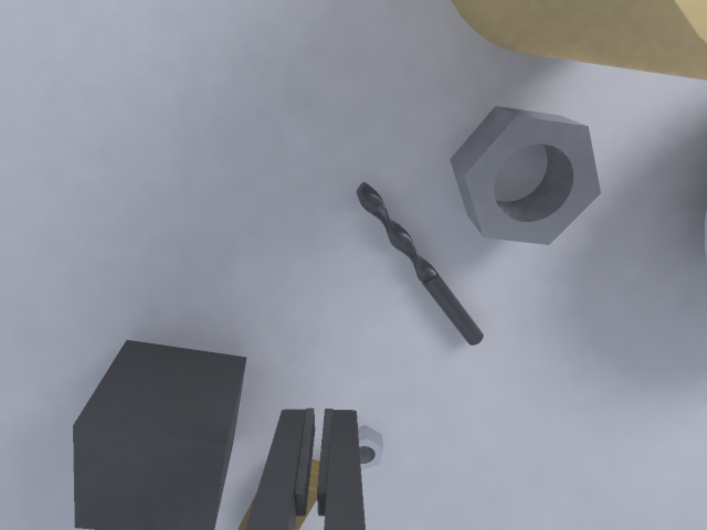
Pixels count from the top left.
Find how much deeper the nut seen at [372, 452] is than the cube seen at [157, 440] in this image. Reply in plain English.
Looks like 2.5 inches.
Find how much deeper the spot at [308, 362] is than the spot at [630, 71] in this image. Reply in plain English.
Looks like 1.7 inches.
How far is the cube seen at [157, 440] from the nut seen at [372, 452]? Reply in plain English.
The distance is about 3.9 inches.
